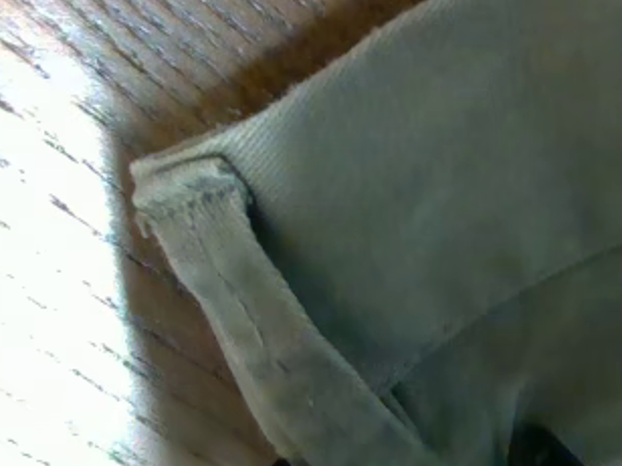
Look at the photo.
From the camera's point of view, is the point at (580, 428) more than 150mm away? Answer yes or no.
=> No.
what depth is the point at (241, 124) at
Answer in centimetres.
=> 7.8
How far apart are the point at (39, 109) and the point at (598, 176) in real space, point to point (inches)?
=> 2.7
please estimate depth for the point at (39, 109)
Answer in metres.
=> 0.079
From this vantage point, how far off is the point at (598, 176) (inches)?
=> 3.2
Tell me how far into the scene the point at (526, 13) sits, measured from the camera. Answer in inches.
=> 2.9
